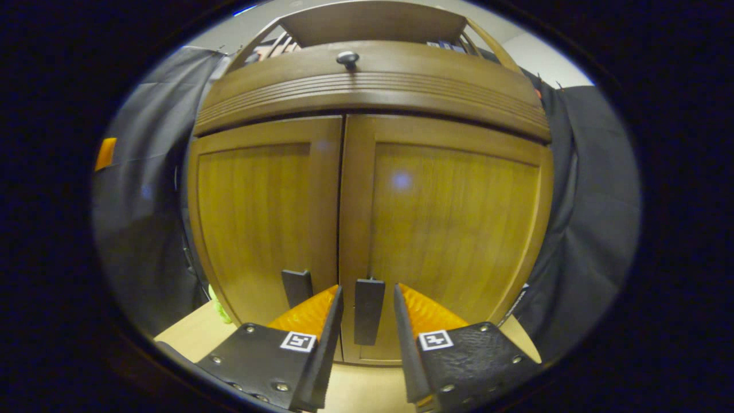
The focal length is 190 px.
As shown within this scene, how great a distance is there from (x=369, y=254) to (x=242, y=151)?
193 millimetres

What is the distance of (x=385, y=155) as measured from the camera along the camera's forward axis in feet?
0.517

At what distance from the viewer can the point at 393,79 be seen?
5.25 inches

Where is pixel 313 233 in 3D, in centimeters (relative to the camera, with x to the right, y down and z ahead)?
(-5.5, 2.7, 18.3)

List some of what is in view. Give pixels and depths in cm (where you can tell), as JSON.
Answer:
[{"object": "wooden shoe cabinet", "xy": [367, 85], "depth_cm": 13.6}, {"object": "dark upright handle", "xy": [369, 320]}]

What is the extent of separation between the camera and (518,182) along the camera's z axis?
0.153 metres

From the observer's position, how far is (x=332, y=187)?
6.61 inches

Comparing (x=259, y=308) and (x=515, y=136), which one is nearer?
(x=515, y=136)

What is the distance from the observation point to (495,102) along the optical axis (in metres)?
0.127

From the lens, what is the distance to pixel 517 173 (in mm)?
150

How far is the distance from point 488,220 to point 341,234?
0.158 meters

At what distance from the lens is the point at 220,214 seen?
7.30 inches

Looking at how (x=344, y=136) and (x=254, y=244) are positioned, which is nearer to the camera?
(x=344, y=136)

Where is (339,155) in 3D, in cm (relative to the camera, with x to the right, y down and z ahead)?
(-2.6, -5.6, 15.9)

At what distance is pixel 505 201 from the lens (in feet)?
0.528

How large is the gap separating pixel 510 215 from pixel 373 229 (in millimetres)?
159

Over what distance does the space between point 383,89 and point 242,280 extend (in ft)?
1.107

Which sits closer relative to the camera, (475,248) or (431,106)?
(431,106)
